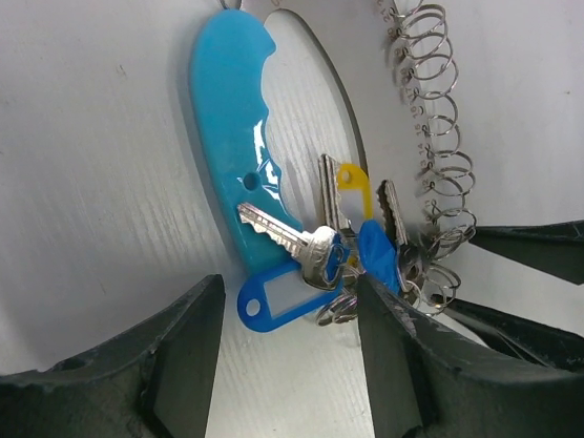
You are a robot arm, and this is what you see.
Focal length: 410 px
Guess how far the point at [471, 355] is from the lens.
76 millimetres from the camera.
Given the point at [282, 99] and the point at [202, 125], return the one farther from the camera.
The more distant is the point at [282, 99].
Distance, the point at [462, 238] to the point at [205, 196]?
Straight line: 145 millimetres.
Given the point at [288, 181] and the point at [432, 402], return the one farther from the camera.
The point at [288, 181] is farther.
